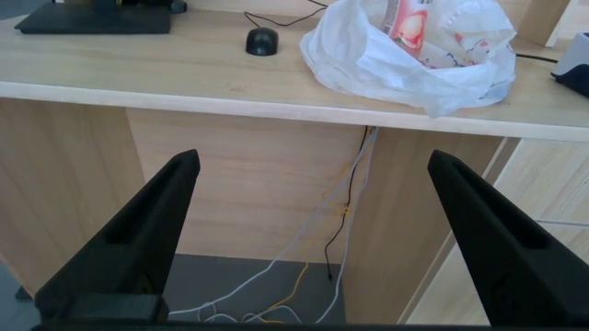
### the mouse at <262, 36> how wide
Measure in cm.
About 4.9cm

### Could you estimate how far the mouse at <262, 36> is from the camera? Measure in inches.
About 18.2in

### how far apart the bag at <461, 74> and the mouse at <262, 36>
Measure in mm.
About 292mm

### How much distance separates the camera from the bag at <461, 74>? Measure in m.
About 0.302m

